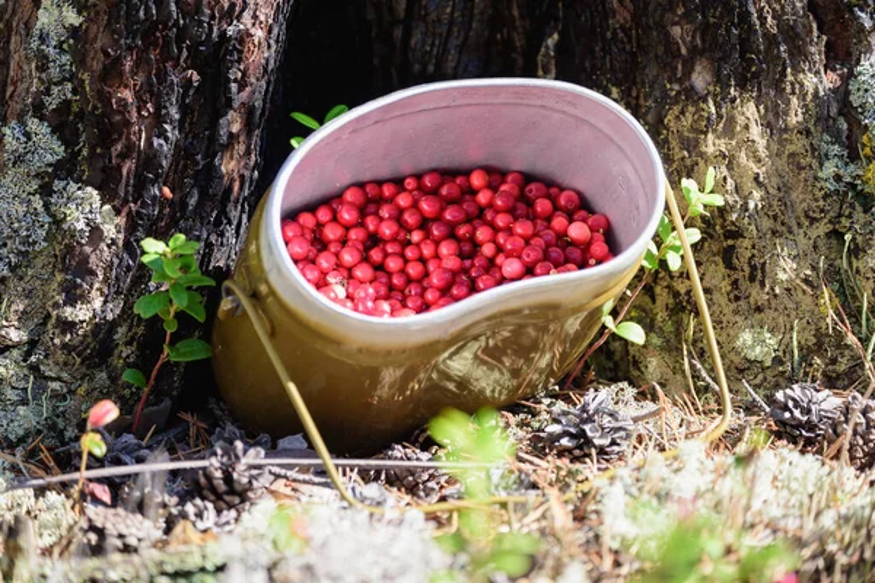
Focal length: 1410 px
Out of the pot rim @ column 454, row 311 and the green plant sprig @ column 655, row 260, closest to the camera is the pot rim.
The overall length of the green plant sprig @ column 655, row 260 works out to 11.3 cm.
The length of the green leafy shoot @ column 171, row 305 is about 8.1 cm.
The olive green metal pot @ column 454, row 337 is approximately 13.7 cm in width.
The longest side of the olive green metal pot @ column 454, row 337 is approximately 20.0 cm.
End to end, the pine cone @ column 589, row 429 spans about 3.8 cm.
